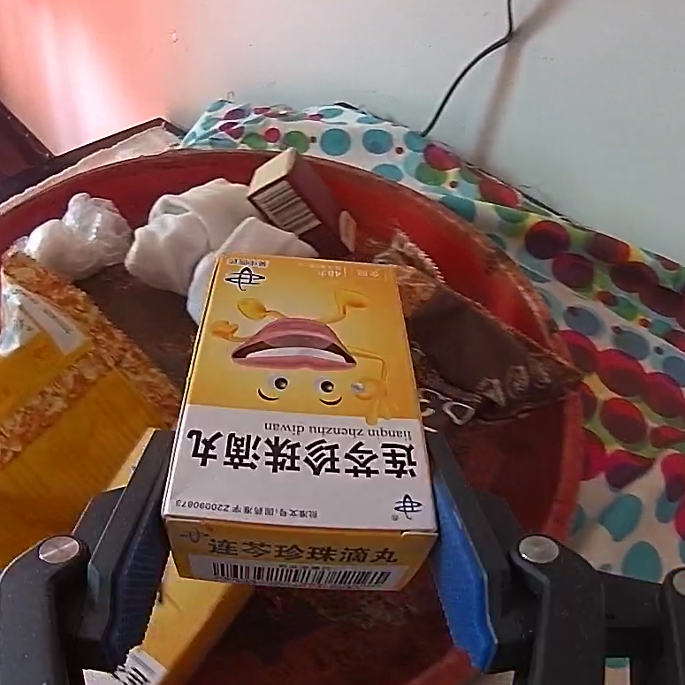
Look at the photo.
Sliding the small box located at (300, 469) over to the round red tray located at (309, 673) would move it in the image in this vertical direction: down.
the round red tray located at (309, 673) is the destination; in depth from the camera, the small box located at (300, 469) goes farther
